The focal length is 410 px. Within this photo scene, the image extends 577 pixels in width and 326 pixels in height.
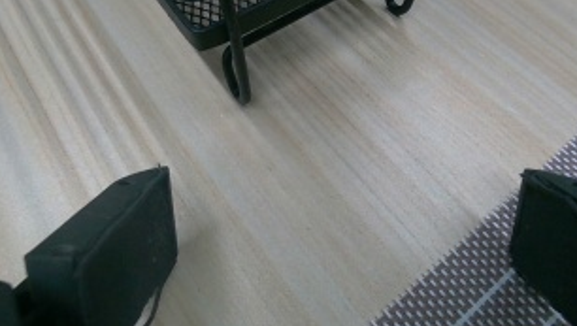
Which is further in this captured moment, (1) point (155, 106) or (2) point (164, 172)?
(1) point (155, 106)

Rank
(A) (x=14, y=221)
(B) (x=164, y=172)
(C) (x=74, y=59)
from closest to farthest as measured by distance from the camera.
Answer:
(B) (x=164, y=172)
(A) (x=14, y=221)
(C) (x=74, y=59)

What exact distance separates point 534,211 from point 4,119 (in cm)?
14.1

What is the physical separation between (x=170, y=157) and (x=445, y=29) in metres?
0.098

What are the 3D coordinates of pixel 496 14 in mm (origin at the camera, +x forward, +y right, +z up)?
(138, 72, 52)

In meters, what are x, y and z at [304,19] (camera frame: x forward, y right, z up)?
(0.139, 0.006, 0.049)

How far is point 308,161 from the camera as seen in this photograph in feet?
0.371

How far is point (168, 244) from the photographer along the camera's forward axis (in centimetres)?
8.8

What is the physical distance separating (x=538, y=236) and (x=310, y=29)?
0.094m

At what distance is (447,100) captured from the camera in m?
0.121

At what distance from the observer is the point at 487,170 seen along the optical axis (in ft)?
0.359

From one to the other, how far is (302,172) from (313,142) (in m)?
0.010

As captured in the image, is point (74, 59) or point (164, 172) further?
point (74, 59)

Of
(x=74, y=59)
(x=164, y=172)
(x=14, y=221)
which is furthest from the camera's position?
(x=74, y=59)

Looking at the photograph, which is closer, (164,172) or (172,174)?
(164,172)

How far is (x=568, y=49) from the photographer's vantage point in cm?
12.9

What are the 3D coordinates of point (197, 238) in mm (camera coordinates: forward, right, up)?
(104, -23, -19)

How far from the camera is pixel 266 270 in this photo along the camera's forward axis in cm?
9.9

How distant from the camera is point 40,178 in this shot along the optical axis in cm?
11.4

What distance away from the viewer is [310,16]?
0.140m

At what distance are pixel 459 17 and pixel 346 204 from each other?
3.18 inches

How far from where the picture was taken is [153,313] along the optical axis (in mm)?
95

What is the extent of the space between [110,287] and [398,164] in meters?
0.077
